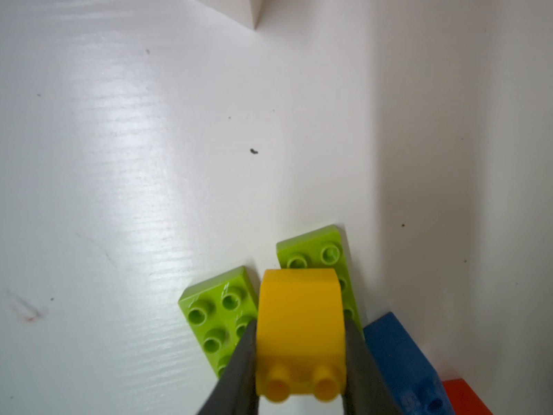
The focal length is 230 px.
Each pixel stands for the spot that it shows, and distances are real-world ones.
> What is the direct line distance between the spot at pixel [359, 110] and the spot at pixel [329, 43]?
2.9 cm
> How far is the spot at pixel [428, 183] from me, looking through this camera?
11.5 cm
> What's the depth of the spot at pixel [456, 238] in this frame?
12.3 cm
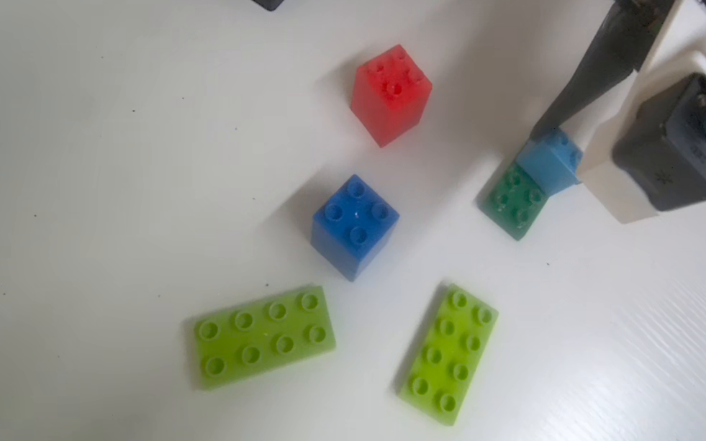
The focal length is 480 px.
> What is the direct line distance between the spot at pixel [510, 68] and the spot at pixel [283, 135]?
16.3 cm
> How far is the spot at pixel [563, 397] from me, looking through this camera?
25.4 cm
> What's the depth of the spot at pixel [199, 130] in this frame?
28.5 cm
